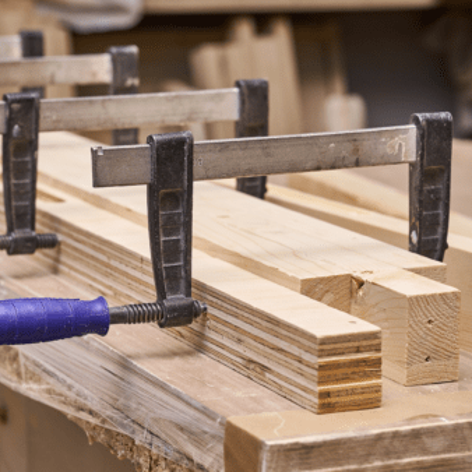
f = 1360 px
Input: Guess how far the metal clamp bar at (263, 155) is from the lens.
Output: 99.5 centimeters.
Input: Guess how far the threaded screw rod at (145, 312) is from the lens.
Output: 98.7 centimeters.
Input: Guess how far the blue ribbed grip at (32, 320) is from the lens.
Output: 94.1 centimeters.
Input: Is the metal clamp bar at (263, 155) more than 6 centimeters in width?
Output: No.
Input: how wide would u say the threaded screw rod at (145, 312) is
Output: 1.3 centimeters.
